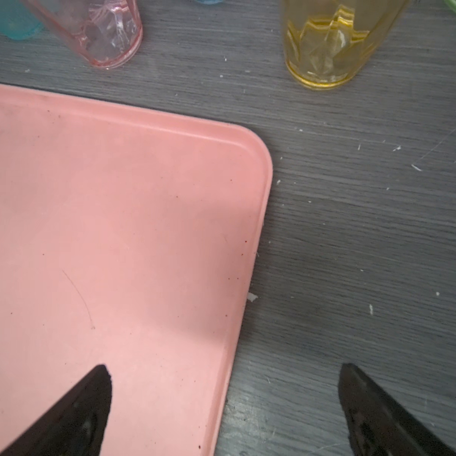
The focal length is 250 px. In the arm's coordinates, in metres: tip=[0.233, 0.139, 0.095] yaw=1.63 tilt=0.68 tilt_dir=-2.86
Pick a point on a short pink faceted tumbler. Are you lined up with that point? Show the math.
Short pink faceted tumbler: pixel (98, 27)
Spot straight below the gripper: (246, 332)
Gap right in the picture ~ -0.101 m
Gap up in the picture ~ 0.204 m
Picture right, in the arm's axes = (cos(yaw), sin(yaw)) = (cos(1.63), sin(1.63)) = (-0.059, 0.998)
Picture up, in the arm's axes = (-sin(yaw), cos(yaw)) = (-0.998, -0.059)
Move = gap right * picture right + gap up * picture up = -0.101 * (-0.059, 0.998) + 0.204 * (-0.998, -0.059) = (-0.198, -0.113) m
Goal = tip + move = (0.233, 0.139) + (-0.198, -0.113) = (0.035, 0.026) m
Distance to move = sqrt((-0.198)**2 + (-0.113)**2) = 0.228 m
Lined up (within 0.02 m)? 0.228 >= 0.02, so no
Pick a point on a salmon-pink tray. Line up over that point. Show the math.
Salmon-pink tray: pixel (83, 212)
Spot straight below the gripper: (246, 332)
Gap right in the picture ~ -0.127 m
Gap up in the picture ~ 0.083 m
Picture right, in the arm's axes = (cos(yaw), sin(yaw)) = (cos(1.63), sin(1.63)) = (-0.059, 0.998)
Picture up, in the arm's axes = (-sin(yaw), cos(yaw)) = (-0.998, -0.059)
Move = gap right * picture right + gap up * picture up = -0.127 * (-0.059, 0.998) + 0.083 * (-0.998, -0.059) = (-0.075, -0.132) m
Goal = tip + move = (0.233, 0.139) + (-0.075, -0.132) = (0.158, 0.007) m
Distance to move = sqrt((-0.075)**2 + (-0.132)**2) = 0.152 m
Lined up before the move (within 0.02 m)? 0.152 >= 0.02, so no
